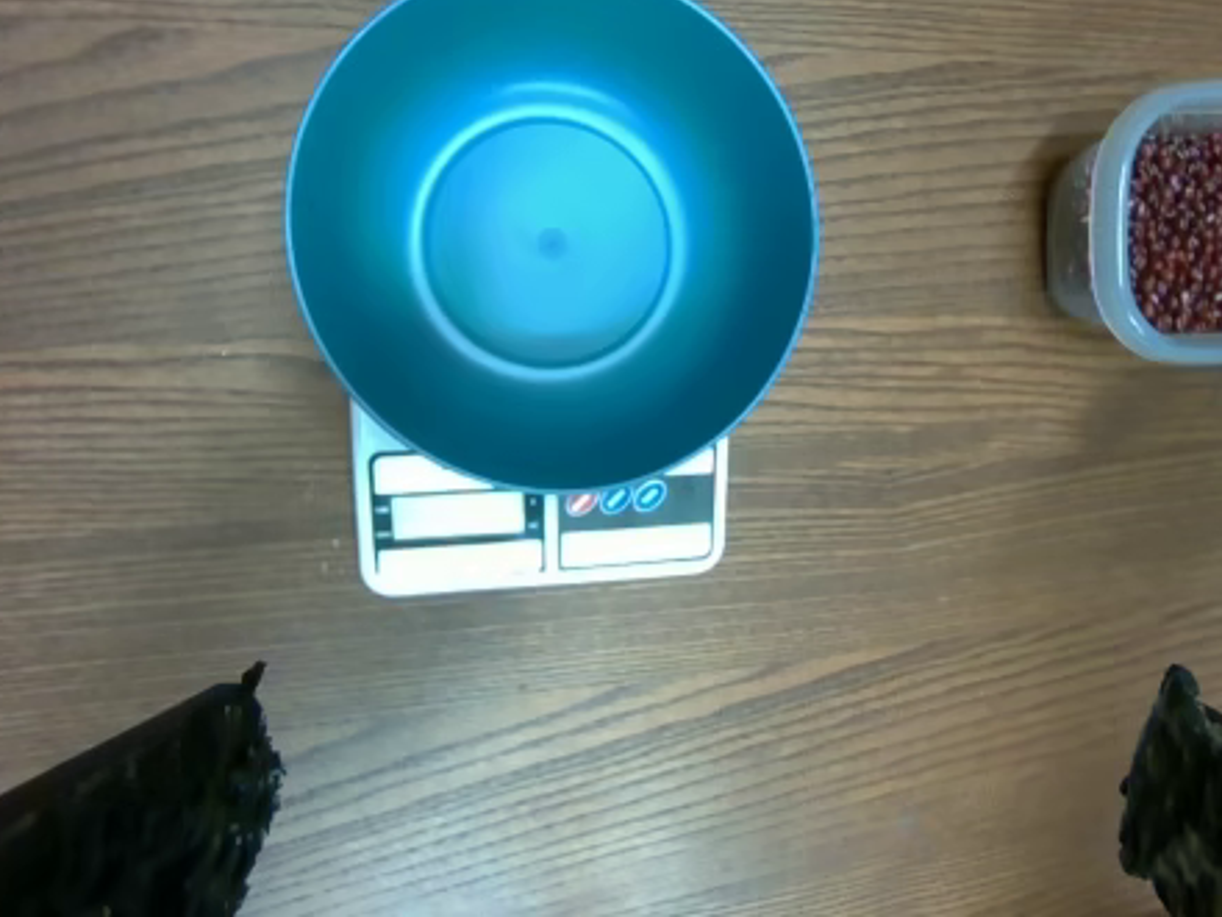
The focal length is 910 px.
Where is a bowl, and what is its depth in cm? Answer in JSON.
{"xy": [551, 209], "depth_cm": 34.5}
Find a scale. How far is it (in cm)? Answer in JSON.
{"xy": [540, 515], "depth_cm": 37.8}
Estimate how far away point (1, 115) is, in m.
0.326
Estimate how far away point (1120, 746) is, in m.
0.495
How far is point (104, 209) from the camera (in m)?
0.338
